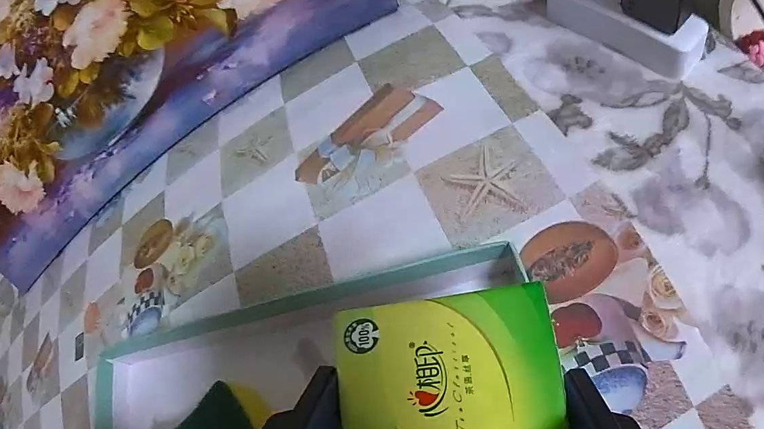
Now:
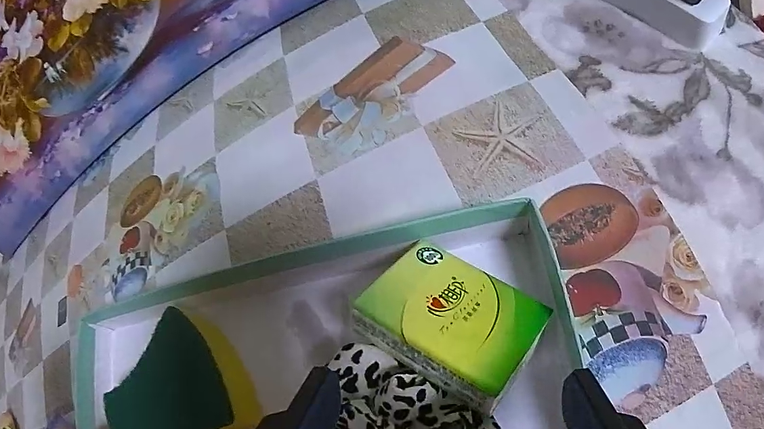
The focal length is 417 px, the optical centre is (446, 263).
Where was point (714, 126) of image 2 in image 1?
[693, 155]
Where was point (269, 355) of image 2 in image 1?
[277, 389]
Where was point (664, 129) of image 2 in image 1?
[643, 162]
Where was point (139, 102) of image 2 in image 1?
[148, 147]
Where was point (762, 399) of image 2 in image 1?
[744, 419]
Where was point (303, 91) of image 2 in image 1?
[303, 138]
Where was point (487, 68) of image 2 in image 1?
[473, 113]
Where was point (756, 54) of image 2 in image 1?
[736, 77]
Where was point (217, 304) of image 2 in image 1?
[227, 341]
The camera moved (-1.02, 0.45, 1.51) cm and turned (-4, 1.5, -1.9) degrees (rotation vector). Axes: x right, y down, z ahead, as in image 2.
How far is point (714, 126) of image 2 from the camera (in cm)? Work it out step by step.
Same point in image 1: (693, 155)
Lens distortion: too large to triangulate
Estimated depth: about 18.7 cm
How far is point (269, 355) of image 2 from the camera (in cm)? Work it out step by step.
Same point in image 1: (277, 389)
Lens distortion: too large to triangulate
Estimated depth: about 19.1 cm
